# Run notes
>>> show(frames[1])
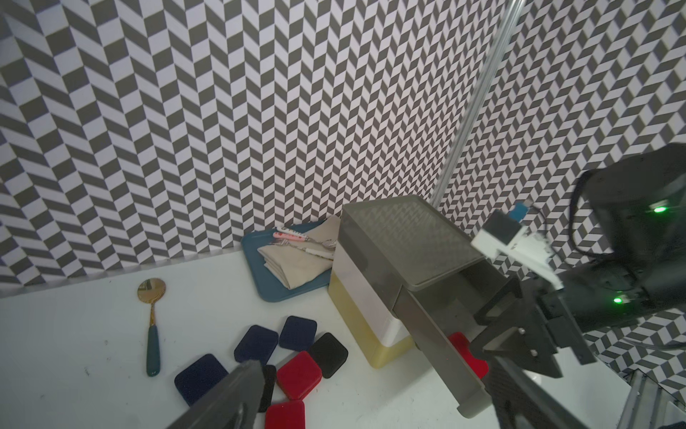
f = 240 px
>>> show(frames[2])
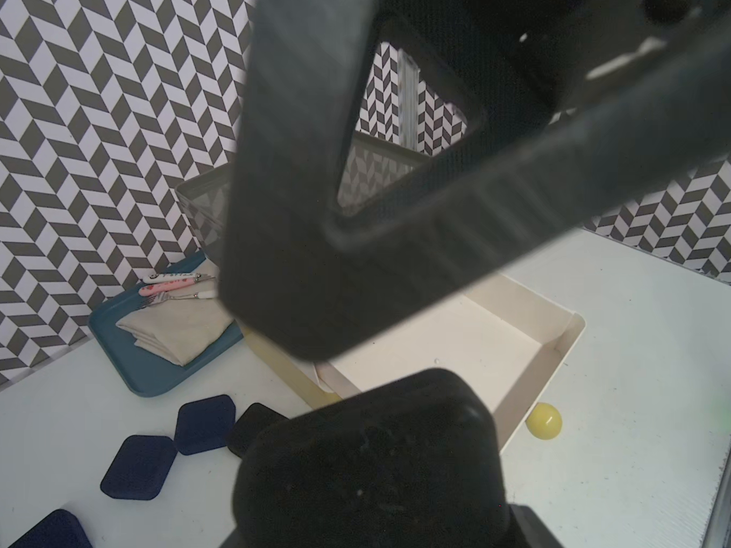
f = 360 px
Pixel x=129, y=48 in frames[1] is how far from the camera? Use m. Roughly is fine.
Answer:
around 0.33 m
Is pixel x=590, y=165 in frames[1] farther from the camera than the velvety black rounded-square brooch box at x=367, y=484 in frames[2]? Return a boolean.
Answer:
true
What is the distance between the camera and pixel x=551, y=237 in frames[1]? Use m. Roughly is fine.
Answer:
around 0.68 m
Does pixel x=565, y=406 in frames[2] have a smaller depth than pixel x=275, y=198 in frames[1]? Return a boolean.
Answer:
true
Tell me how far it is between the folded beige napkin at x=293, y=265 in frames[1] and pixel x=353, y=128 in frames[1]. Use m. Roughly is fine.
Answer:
around 0.34 m
